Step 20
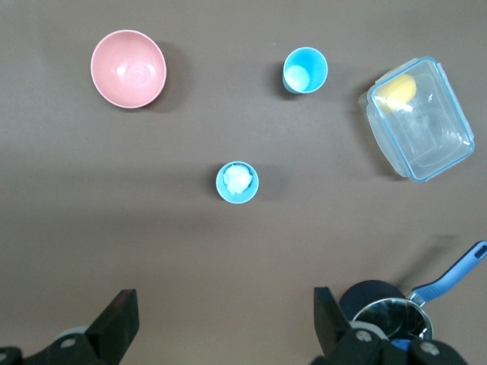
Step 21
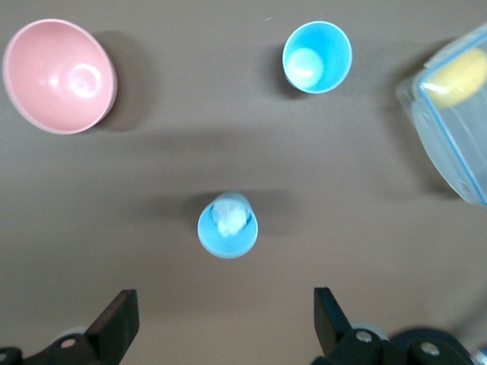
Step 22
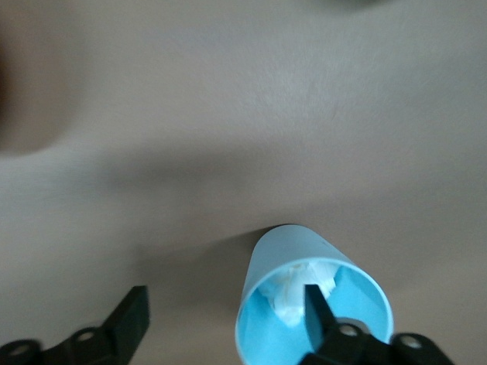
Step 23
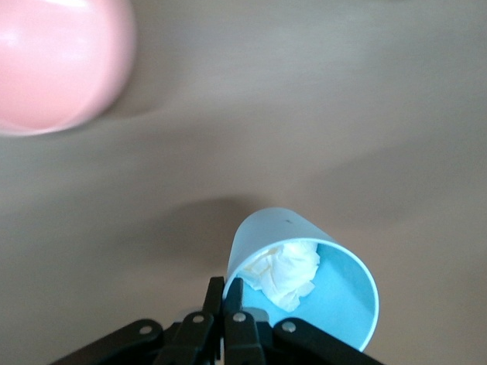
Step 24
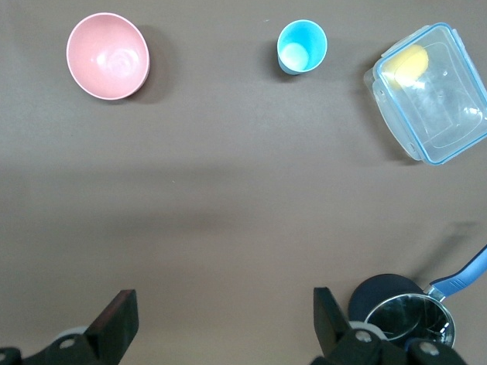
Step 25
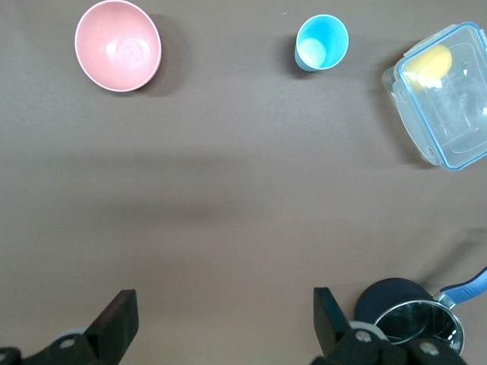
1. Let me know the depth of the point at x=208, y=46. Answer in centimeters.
51.3
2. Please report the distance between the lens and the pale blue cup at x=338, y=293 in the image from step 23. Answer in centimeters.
17.8
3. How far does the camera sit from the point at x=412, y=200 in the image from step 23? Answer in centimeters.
28.9
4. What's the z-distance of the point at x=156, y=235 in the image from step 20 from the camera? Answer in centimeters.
63.3
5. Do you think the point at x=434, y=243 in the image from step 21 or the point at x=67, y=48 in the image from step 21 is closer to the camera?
point at x=67, y=48 in the image from step 21
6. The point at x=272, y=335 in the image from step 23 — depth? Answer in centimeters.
11.0
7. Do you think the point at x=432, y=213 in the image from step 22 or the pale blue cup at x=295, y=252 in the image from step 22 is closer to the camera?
pale blue cup at x=295, y=252 in the image from step 22
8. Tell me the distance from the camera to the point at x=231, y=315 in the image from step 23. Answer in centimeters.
11.8
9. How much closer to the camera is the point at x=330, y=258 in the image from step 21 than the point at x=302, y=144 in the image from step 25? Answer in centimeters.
7.3
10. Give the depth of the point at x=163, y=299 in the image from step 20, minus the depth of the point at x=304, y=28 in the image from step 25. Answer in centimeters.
19.7
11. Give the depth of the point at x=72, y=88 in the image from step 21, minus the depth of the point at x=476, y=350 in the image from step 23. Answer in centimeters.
6.5
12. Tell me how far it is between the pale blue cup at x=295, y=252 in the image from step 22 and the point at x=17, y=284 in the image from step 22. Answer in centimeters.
21.6
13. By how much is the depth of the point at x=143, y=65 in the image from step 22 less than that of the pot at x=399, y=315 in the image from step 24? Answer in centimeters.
38.4
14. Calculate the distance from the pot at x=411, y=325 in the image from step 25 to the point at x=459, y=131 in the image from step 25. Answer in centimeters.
38.2
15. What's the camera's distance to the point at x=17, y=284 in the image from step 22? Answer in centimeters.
22.8
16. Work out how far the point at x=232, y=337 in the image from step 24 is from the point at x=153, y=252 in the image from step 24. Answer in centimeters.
24.6
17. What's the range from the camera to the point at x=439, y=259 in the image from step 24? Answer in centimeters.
59.5
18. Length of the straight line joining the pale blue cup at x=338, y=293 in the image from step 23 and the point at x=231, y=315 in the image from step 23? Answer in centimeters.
8.7
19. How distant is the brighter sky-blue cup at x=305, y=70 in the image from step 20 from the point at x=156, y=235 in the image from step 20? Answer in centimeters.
45.4
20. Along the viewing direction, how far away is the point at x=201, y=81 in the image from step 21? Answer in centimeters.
41.7
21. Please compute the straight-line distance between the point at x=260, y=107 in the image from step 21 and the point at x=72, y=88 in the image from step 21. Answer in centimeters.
26.2
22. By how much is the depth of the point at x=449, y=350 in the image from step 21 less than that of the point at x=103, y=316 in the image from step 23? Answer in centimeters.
21.5
